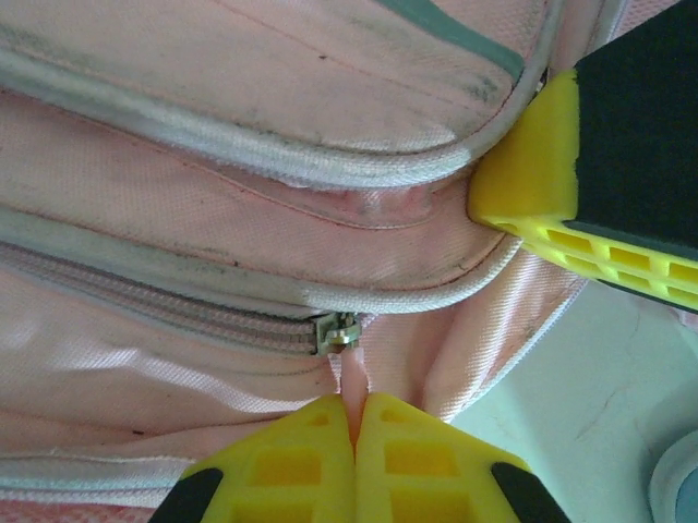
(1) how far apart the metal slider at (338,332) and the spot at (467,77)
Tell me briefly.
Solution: Approximately 2.5 inches.
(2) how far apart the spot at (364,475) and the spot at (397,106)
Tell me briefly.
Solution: Approximately 2.7 inches.
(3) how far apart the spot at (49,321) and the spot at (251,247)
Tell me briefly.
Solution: Approximately 1.9 inches.
